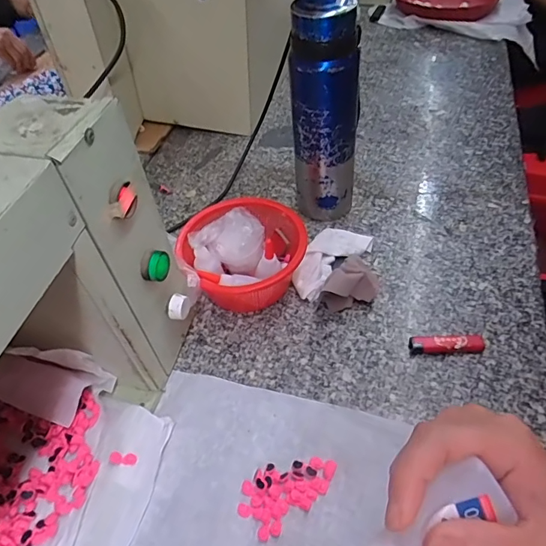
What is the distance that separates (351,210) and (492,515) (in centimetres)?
49.3

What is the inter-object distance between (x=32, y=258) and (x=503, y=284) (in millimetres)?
498

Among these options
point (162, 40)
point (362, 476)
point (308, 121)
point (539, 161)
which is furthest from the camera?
point (539, 161)

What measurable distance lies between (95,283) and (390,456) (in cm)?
30.3

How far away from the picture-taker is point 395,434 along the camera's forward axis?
0.44 m

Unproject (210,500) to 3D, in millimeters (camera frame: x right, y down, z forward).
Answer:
(-56, 204, 418)

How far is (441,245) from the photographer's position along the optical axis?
590 millimetres

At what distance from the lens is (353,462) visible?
0.43m

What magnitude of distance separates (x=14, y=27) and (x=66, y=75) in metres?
0.81

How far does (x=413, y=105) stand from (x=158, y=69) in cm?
44.7

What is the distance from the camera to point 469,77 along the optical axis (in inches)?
33.64

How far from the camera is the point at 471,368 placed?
1.565 ft

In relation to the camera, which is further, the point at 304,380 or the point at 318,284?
the point at 318,284

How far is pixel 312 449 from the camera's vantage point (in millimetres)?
437

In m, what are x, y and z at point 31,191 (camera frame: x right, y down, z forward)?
(-0.142, -0.048, 0.268)

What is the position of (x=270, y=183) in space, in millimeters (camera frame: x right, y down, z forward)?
(-4, -139, 707)

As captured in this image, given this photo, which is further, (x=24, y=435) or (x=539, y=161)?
(x=539, y=161)

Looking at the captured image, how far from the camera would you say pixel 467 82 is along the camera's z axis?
2.773 ft

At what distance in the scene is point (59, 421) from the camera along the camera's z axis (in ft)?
1.43

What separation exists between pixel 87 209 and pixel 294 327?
0.927 feet

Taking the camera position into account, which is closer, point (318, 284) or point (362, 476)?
point (362, 476)

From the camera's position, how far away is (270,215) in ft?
1.87

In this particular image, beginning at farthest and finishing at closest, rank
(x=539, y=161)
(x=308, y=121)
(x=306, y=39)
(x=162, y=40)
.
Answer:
(x=539, y=161) > (x=162, y=40) > (x=308, y=121) > (x=306, y=39)
